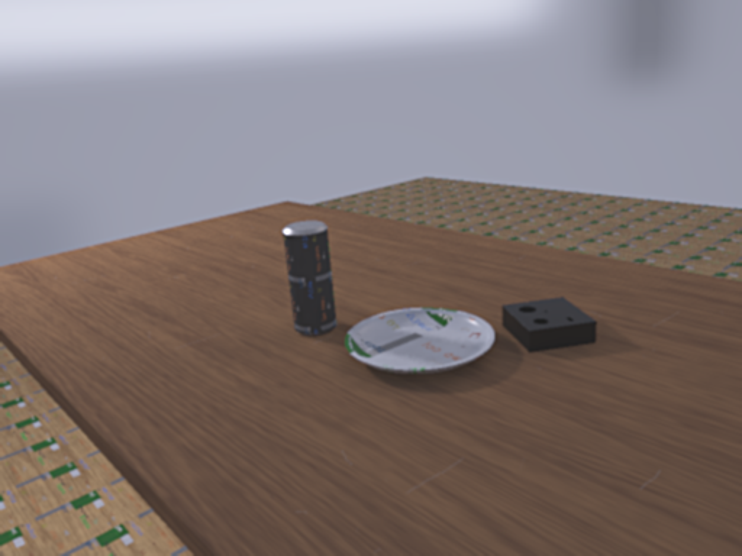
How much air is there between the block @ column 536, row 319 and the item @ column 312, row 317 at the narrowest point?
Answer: 20.3 centimetres
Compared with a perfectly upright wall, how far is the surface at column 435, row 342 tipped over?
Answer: 90 deg
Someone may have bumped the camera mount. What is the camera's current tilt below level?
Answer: 19 deg
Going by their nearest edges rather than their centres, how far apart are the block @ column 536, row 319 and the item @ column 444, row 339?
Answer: 2.8 centimetres
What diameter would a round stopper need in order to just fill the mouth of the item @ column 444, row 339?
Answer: 15.6 centimetres
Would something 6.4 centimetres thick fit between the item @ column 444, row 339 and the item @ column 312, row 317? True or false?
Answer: false
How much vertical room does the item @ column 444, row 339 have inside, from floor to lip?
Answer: 1.4 centimetres
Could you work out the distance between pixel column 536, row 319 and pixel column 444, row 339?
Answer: 10.6 centimetres
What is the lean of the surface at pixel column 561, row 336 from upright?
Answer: 0 deg
